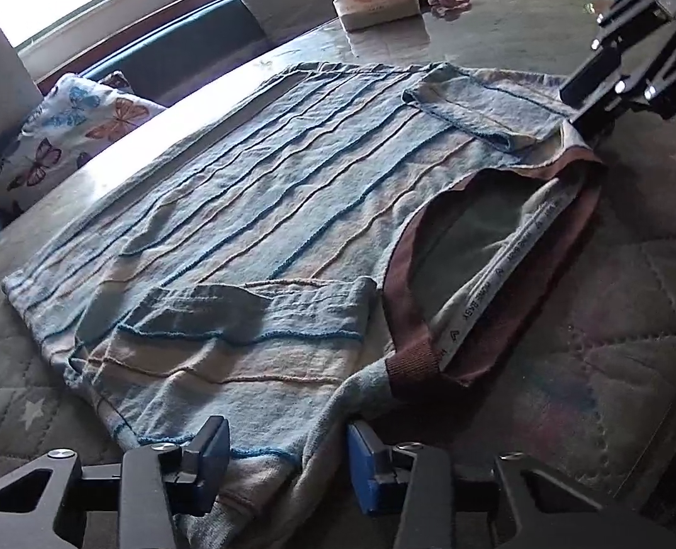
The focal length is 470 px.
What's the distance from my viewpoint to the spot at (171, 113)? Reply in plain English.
From the lens, the spot at (171, 113) is about 60.7 centimeters away.
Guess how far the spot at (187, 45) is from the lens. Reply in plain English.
In camera coordinates, the spot at (187, 45) has a depth of 177.5 centimeters.
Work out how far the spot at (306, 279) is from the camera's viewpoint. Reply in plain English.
From the lens, the spot at (306, 279) is about 22.9 centimeters away.
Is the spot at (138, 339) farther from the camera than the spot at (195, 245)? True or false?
False.
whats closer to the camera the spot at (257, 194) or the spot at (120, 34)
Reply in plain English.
Of the spot at (120, 34) and the spot at (257, 194), the one nearer the lens is the spot at (257, 194).
